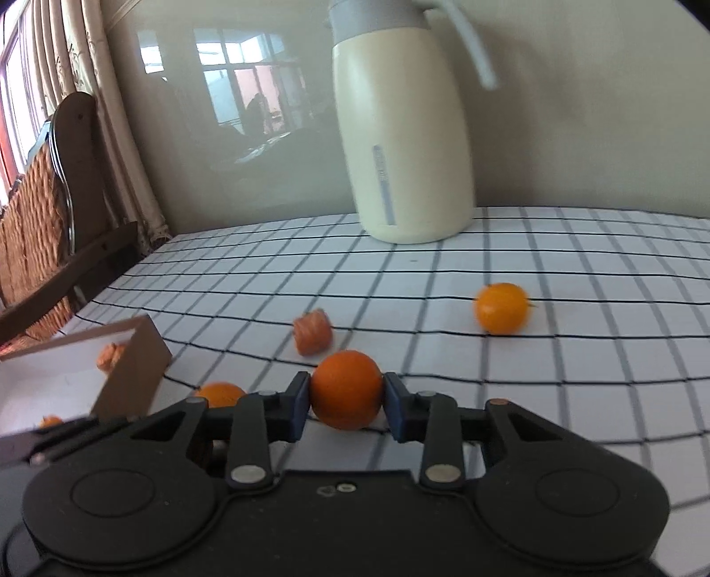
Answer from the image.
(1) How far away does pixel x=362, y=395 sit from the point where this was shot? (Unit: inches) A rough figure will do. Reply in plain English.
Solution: Looks like 5in.
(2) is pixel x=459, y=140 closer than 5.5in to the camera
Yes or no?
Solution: No
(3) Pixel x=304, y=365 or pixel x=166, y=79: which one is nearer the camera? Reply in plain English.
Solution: Going with pixel x=304, y=365.
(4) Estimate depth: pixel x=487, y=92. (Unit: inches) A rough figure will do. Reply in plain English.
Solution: About 13in from the camera.
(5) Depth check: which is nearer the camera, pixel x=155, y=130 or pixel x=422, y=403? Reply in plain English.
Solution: Pixel x=422, y=403 is nearer the lens.
